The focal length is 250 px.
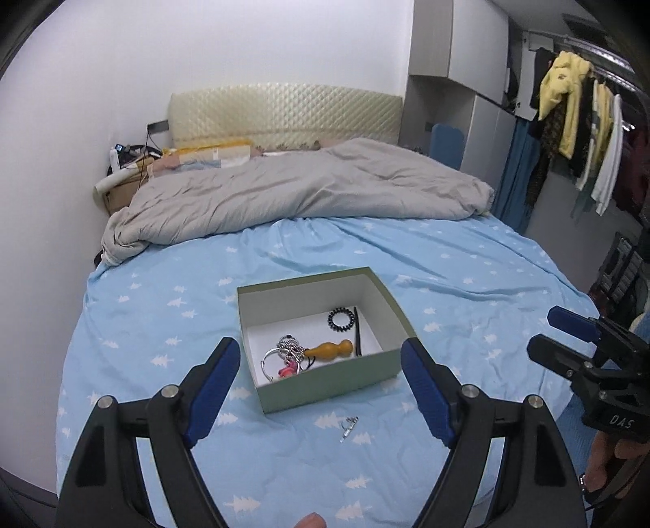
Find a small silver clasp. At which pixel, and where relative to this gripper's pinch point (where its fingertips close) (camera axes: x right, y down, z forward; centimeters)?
(350,426), offset (4.7, 19.8, 19.8)

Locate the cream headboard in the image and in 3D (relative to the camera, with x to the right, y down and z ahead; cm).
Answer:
[284,114], at (-24.4, -111.5, 149.3)

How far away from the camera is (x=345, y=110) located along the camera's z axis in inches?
62.16

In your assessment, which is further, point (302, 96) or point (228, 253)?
point (302, 96)

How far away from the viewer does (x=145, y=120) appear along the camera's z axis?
1.211 m

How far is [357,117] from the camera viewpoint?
1.635m

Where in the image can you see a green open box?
(325,388)

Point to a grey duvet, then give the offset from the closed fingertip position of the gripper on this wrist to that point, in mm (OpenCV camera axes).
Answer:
(301, 195), offset (-59, -284, 646)

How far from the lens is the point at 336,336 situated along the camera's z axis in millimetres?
466

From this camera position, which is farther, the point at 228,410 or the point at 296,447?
the point at 228,410

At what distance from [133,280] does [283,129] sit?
58.34 inches

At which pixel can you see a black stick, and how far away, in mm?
(357, 331), 470 mm

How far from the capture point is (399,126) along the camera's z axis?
5.810 ft

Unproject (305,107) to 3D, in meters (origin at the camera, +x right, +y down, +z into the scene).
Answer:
(-0.100, -1.180, 1.500)

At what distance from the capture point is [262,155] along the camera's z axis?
1.329 meters

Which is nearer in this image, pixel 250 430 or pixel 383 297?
pixel 250 430

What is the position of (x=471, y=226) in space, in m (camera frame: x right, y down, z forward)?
(0.636, -0.198, 0.898)

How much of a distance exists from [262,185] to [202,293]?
1.571 ft

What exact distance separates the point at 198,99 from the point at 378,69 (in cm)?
139.5

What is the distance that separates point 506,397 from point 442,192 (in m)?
0.884

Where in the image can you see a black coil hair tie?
[340, 320]

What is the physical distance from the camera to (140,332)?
16.41 inches

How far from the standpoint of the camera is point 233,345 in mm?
110
